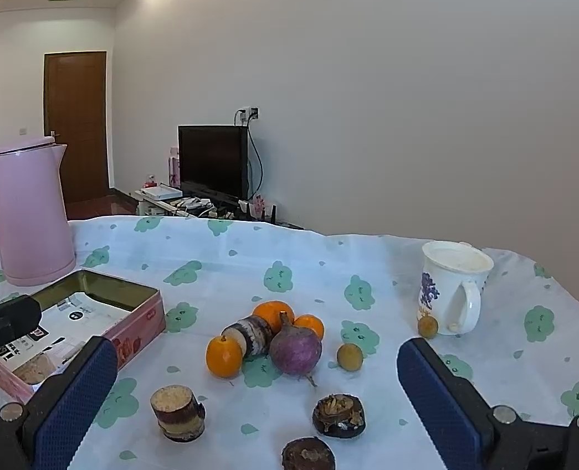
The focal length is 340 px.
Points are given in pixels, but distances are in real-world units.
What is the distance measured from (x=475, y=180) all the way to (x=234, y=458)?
1286 mm

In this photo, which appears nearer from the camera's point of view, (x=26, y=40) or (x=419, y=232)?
(x=419, y=232)

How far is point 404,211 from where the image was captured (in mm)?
1421

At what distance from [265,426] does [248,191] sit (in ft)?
6.134

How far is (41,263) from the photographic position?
431mm

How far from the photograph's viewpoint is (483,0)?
0.936 metres

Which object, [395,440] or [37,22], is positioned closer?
[395,440]

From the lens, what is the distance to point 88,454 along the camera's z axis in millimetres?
189

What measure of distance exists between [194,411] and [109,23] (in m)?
5.016

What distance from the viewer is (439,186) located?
1289mm

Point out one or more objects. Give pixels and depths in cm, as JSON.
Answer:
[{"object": "pink kettle", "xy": [25, 215], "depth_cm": 40.4}, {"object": "open pink tin", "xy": [142, 337], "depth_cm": 33.0}, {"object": "white mug", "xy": [452, 287], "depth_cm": 36.8}, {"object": "purple round fruit", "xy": [295, 349], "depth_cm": 30.2}, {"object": "small yellow fruit", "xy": [349, 356], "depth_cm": 32.6}]

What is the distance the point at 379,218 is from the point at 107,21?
4435mm

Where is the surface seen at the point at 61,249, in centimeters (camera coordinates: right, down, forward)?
(-36.9, 2.3, 46.5)

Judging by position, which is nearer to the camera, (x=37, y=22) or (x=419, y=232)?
(x=419, y=232)

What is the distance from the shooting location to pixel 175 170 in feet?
8.509

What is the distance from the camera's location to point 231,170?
79.14 inches

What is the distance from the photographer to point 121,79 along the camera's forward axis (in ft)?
11.285

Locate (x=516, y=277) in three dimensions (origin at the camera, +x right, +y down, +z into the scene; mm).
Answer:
(358, 63, 444)
